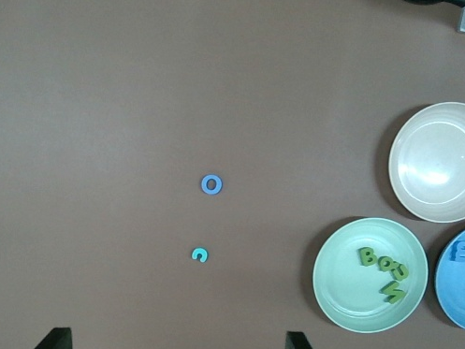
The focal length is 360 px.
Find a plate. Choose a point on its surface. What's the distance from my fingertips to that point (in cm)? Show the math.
Where the fingertips would meet: at (179, 348), depth ≈ 16.4 cm
Plate: at (443, 166), depth ≈ 61.2 cm
Forward = object depth - fingertip depth = 61.2 - 16.4 = 44.8 cm
Right of the fingertips ≈ 42.2 cm
Down from the fingertips ≈ -14.0 cm
Straight-line distance = √(forward² + right² + down²) = √(44.8² + 42.2² + (-14.0)²) = 63.1 cm
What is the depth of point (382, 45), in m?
0.595
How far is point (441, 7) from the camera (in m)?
0.594
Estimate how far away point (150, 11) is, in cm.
57.4
